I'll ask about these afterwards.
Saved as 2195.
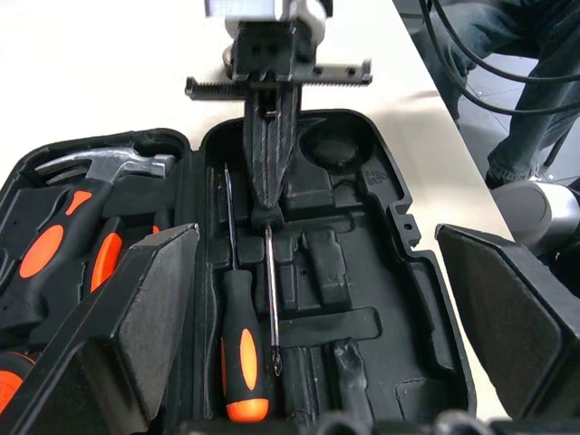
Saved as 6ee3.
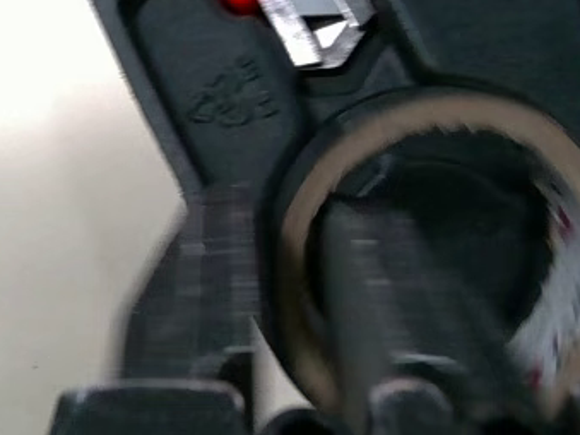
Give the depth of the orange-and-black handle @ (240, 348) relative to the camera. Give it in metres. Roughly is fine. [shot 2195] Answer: About 0.19m.
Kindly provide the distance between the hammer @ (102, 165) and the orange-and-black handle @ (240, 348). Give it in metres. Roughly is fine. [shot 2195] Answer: About 0.17m.
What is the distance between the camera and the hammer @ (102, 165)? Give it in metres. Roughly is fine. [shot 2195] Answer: About 0.26m.
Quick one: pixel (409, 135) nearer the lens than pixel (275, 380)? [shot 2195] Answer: No.
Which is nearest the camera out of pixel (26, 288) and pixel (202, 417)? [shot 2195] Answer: Pixel (202, 417).
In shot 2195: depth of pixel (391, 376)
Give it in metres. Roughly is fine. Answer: About 0.19m.
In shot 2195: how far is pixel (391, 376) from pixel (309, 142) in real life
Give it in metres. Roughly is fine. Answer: About 0.18m.
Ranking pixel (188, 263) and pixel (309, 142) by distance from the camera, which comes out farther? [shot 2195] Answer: Pixel (309, 142).
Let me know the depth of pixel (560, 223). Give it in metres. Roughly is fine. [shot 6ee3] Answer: About 0.11m.
